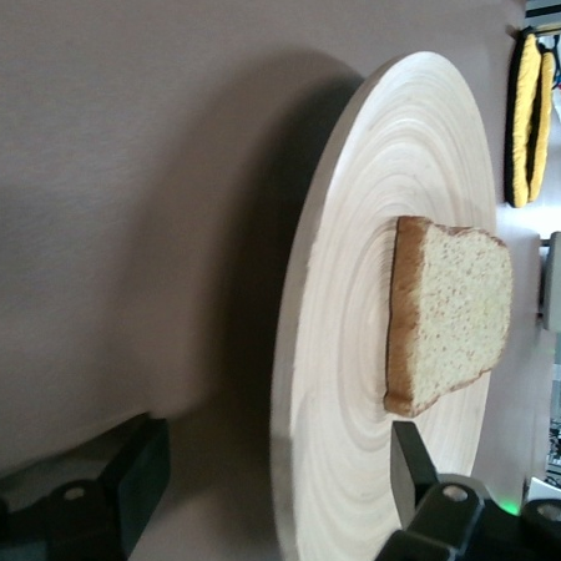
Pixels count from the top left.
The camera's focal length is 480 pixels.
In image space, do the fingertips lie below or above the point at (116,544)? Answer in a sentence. The fingertips appear above the point at (116,544) in the camera image.
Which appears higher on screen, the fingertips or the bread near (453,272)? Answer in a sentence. The bread near (453,272) is higher in the shot.
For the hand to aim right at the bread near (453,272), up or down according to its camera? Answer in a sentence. To aim directly at the bread, the end effector must shift, in its own camera frame, up.
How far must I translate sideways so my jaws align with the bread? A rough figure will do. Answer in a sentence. Laterally, the bread lies away from the gripper tips by 102 mm right.
